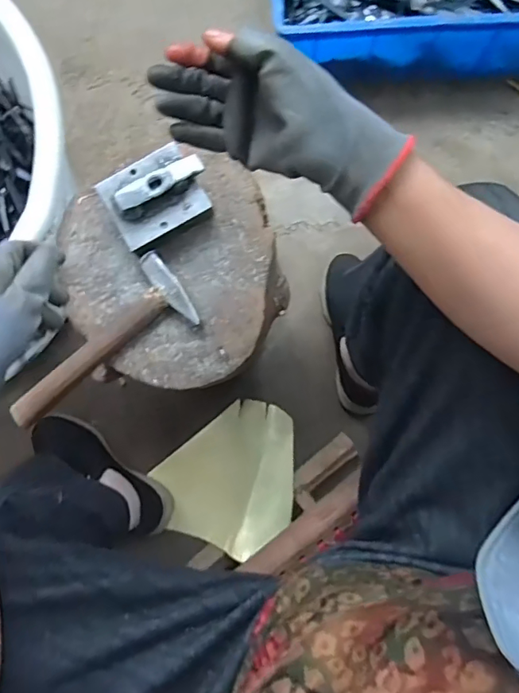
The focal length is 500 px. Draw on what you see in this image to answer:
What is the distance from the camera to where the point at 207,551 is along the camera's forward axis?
779 millimetres

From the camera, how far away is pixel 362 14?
77.9cm

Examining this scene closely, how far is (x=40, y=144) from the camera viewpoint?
501 millimetres

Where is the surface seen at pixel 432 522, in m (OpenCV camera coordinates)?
(0.141, 0.140, 0.444)

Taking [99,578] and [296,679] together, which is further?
[99,578]

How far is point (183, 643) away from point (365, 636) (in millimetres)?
192

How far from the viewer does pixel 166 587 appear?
45.1cm

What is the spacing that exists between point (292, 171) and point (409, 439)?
0.249m

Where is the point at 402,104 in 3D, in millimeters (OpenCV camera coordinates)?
(249, -422, 833)

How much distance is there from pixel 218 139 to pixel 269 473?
51.8 cm

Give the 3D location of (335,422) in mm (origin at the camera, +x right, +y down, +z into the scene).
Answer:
(112, 110, 790)

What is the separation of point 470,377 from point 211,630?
0.299 m

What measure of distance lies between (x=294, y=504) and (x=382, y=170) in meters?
0.570

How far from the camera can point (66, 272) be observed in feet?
1.693

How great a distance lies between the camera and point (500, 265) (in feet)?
0.956

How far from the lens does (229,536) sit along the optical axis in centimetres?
75.1

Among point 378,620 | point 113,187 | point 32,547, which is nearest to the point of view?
point 378,620

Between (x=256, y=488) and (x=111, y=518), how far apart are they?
211mm

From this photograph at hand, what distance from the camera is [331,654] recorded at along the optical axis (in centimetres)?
31.2

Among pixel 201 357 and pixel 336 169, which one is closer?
pixel 336 169

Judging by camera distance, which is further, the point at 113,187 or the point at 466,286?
the point at 113,187

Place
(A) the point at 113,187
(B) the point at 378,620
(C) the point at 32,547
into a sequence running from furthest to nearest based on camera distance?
1. (A) the point at 113,187
2. (C) the point at 32,547
3. (B) the point at 378,620

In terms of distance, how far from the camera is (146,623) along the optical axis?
1.410 ft
